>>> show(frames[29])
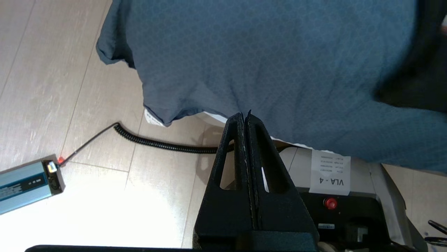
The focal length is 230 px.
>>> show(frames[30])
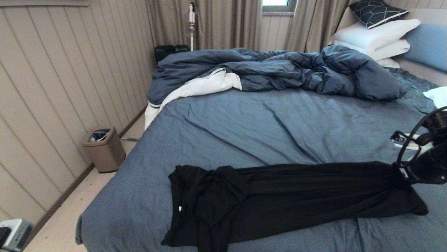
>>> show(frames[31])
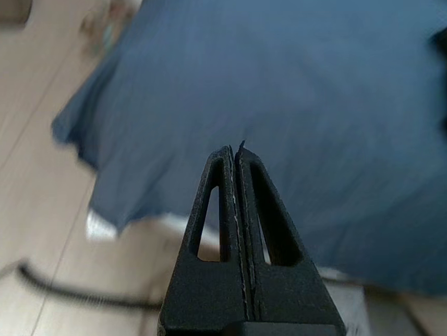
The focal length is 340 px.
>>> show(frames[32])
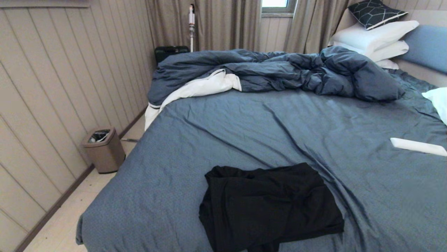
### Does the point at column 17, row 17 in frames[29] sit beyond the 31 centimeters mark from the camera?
Yep.

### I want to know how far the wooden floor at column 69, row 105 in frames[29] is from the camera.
66.9 centimeters.

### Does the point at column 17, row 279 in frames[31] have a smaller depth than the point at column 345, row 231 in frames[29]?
Nope.

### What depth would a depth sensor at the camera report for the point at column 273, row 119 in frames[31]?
30.5 centimeters.

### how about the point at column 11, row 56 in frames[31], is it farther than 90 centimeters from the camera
Yep.

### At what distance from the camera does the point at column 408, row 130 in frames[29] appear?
28.2 centimeters.

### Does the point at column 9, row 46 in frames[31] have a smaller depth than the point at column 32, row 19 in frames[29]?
Nope.

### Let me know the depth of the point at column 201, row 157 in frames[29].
73.8 centimeters.

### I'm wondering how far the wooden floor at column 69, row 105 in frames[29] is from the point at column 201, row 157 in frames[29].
42.4 centimeters.

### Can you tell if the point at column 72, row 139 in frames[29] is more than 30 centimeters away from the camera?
Yep.

